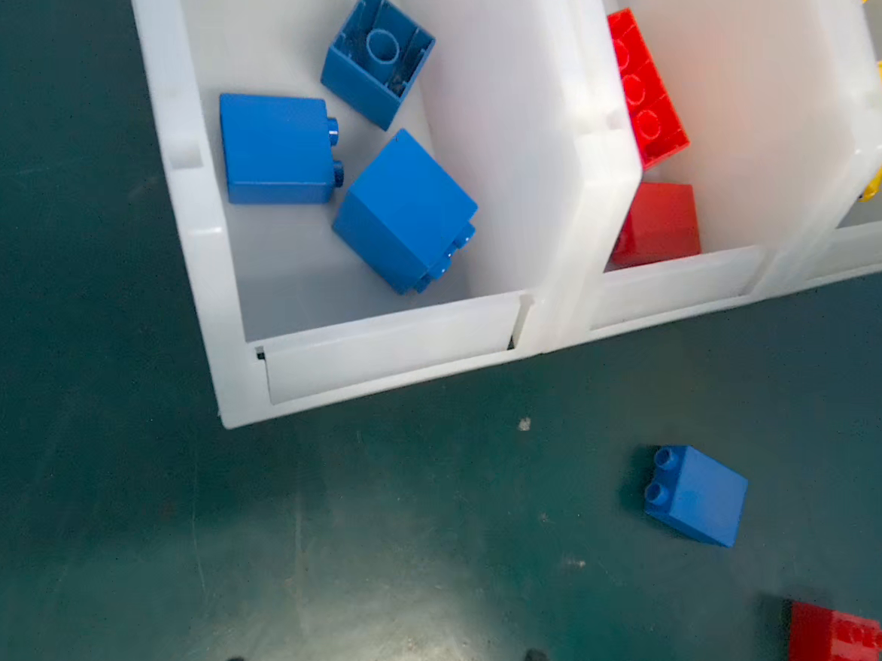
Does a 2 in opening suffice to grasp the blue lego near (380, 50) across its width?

yes

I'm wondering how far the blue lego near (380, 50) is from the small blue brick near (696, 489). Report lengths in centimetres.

around 22.2 cm

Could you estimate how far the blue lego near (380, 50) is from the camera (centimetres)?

around 20.1 cm

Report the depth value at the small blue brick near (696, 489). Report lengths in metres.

around 0.228 m

